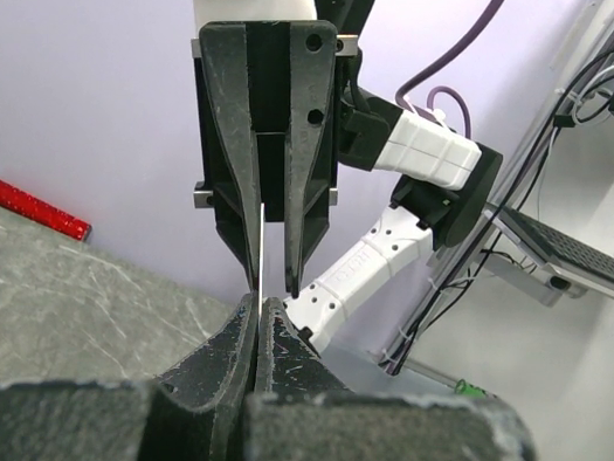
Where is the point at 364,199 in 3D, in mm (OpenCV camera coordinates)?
(94, -51, 773)

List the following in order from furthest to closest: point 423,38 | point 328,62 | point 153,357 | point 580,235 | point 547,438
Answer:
1. point 547,438
2. point 580,235
3. point 423,38
4. point 153,357
5. point 328,62

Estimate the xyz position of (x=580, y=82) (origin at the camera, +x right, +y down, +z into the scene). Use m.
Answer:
(0.377, -0.204, 0.660)

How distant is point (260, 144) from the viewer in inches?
9.15

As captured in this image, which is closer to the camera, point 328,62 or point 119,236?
point 328,62

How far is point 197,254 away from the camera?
0.805m

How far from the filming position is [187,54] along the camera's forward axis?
0.693 meters

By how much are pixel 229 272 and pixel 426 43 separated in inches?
19.18

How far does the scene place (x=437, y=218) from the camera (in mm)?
532

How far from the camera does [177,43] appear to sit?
68.8cm

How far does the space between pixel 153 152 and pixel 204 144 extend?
0.549m

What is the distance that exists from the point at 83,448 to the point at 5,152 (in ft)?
2.880

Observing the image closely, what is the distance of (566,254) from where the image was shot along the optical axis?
0.633 m

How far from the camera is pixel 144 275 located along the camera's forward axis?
0.750m

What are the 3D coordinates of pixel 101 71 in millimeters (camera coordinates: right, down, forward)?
(-319, -245, 700)

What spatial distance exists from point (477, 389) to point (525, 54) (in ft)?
1.965

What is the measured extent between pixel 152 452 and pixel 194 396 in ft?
0.111

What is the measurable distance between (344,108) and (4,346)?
0.458m

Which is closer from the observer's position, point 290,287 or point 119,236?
point 290,287

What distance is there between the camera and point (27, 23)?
67.6 centimetres

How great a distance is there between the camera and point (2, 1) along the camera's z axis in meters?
0.666

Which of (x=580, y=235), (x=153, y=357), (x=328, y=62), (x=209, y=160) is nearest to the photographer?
(x=328, y=62)

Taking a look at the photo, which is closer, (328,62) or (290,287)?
(290,287)
